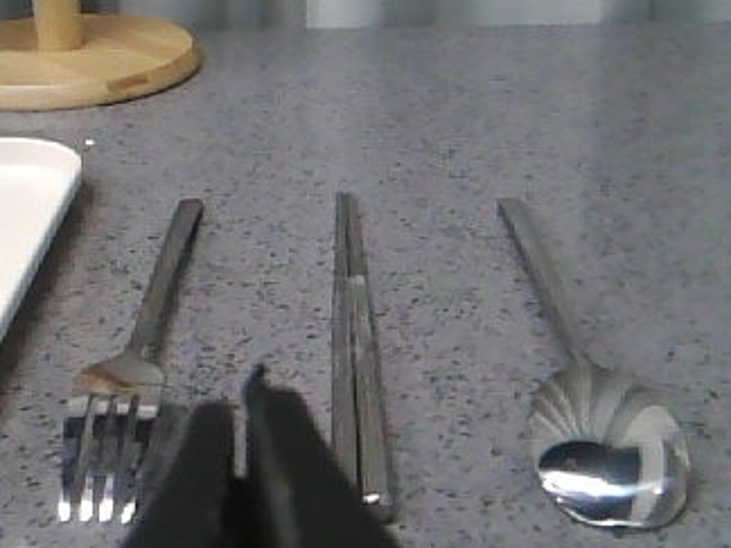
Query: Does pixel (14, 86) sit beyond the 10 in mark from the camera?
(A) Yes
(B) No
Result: (A)
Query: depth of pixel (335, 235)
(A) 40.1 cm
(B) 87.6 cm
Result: (A)
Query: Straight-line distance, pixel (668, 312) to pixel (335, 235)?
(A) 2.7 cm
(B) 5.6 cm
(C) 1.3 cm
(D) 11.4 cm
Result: (D)
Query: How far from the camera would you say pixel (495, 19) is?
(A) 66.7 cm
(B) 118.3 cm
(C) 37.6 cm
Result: (A)
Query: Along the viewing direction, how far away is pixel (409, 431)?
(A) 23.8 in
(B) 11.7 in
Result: (B)
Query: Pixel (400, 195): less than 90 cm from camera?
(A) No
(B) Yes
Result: (B)
